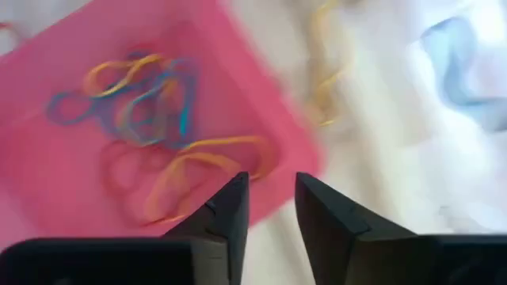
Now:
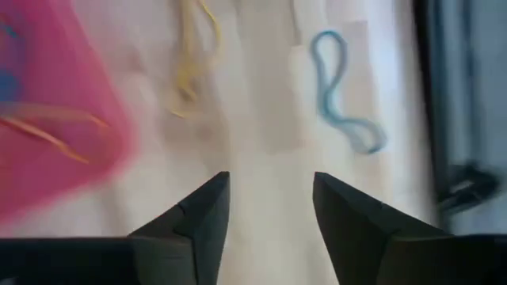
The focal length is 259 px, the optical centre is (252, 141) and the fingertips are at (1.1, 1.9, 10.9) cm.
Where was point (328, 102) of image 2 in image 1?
[451, 87]
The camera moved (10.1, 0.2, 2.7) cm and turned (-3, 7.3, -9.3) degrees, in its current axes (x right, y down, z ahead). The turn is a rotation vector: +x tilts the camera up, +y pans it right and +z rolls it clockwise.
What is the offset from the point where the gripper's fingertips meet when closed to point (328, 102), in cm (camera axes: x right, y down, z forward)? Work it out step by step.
In image 1: (451, 87)
Lens distortion: small
Corrected for the turn = (451, 87) rotated by (3, -7.3, 9.3) degrees = (411, 106)
Shift in x = 411 - 328 = 83 px
Pixels from centre = 411 - 252 = 159 px
Depth = (focal length * move right - pixels from centre * move ahead) / shift = (259 * 10.1 - 159 * 2.7) / 83 = (2615.9 - 429.3) / 83 = 2186.6 / 83 = 26.3 cm
Right of the camera = (x - centre x) * depth / focal length = (328 - 252) * 26.3 / 259 = 7.7 cm
Down from the camera = (y - centre y) * depth / focal length = (102 - 141) * 26.3 / 259 = -4.0 cm
From the fingertips = (right, down, depth) - fingertips = (7.7, -4.0, 26.3) - (1.1, 1.9, 10.9) = (6.6, -5.9, 15.4) cm
Between the fingers? no
